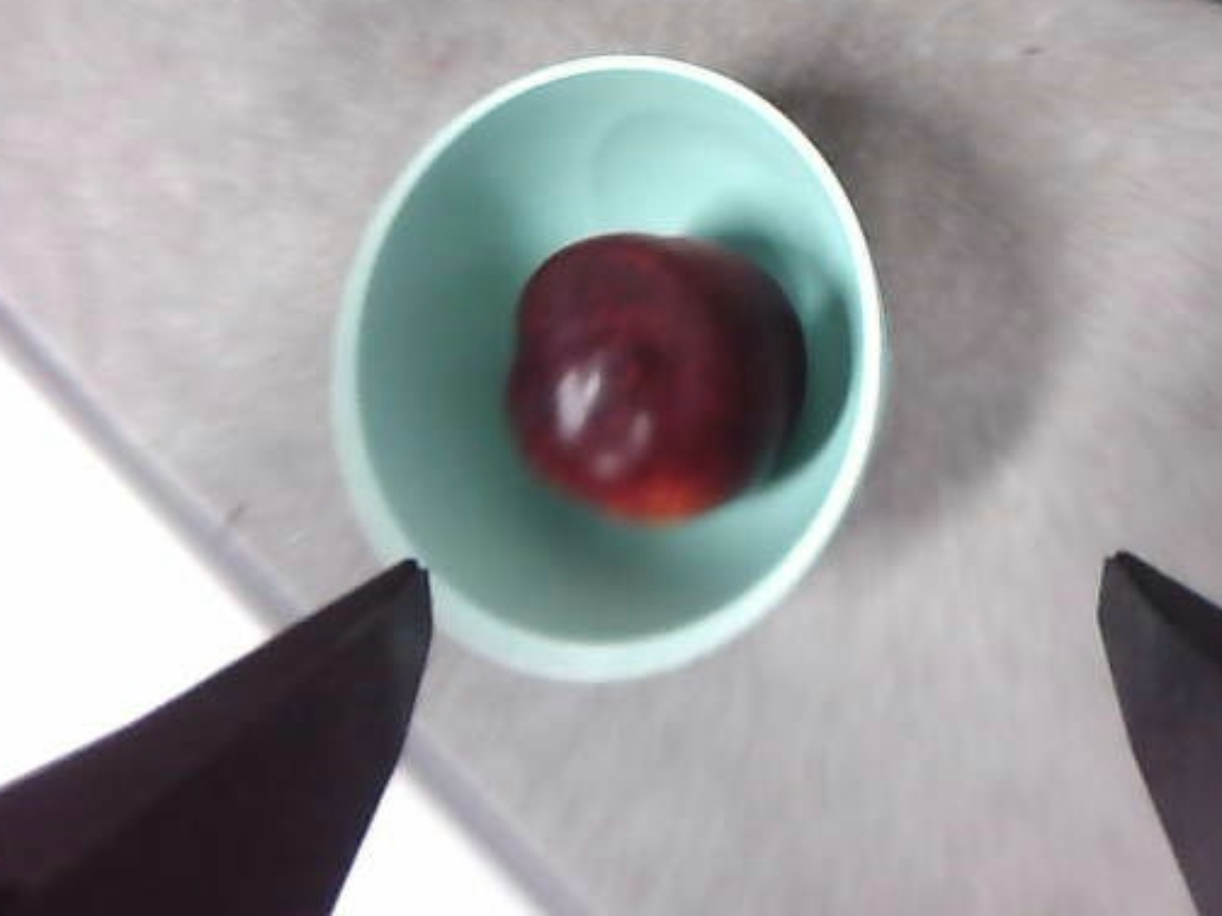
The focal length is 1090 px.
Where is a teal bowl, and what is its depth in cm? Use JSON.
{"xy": [584, 149], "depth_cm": 25.6}
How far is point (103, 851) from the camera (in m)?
0.071
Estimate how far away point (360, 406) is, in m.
0.245
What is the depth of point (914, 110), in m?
0.257
